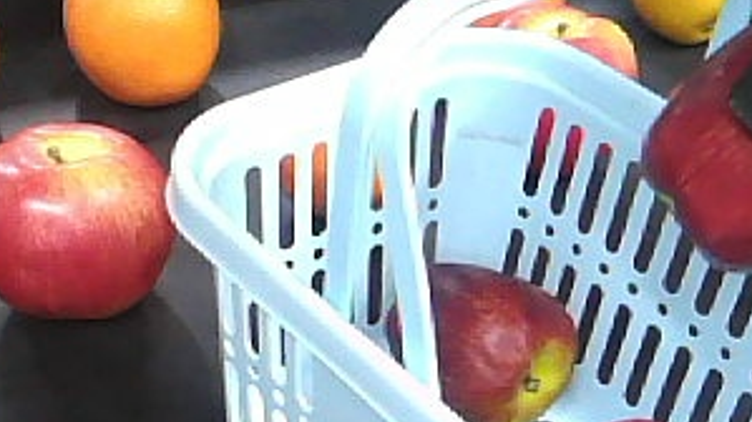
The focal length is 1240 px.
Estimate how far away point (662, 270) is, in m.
0.514
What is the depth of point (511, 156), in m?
0.554
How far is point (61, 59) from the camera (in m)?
0.783
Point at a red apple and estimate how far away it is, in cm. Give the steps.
Location: (66, 222)
Edge pixels: (69, 124), (69, 317)
Size in the image = 317 − 124 = 193 px
True size ≈ 9.1 cm
Depth = focal length × true size ÷ size in the image = 1240 × 9.1 ÷ 193 = 58.5 cm
